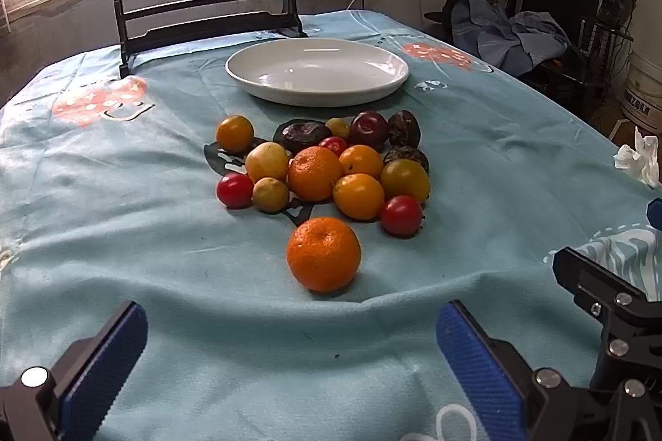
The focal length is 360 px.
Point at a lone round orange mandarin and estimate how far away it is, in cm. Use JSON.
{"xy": [323, 254], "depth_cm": 20.6}
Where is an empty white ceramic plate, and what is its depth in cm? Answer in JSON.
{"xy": [316, 71], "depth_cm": 52.0}
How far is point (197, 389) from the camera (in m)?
0.169
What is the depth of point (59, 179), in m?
0.327
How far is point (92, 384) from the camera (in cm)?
7.1
